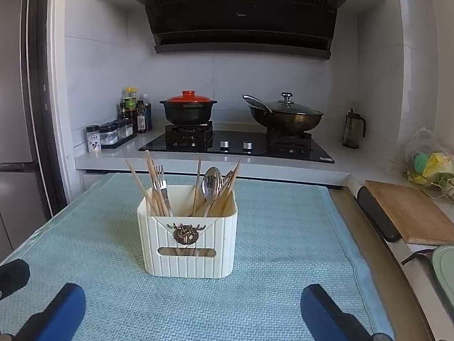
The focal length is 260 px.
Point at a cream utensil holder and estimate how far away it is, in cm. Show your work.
Position in the image: (169, 251)
Endpoints: (139, 229), (235, 233)
Span in the image = √((235 - 139)² + (233 - 229)²) = 96 px
Real span ≈ 15.2 cm
Depth = focal length × real span / span in the image = 260 × 15.2 / 96 = 41.2 cm
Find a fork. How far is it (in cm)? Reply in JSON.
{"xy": [164, 194], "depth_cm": 49.4}
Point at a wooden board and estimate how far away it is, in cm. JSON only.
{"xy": [412, 211], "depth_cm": 46.7}
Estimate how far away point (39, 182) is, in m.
0.97
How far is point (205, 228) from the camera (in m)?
0.40
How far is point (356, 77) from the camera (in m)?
1.04
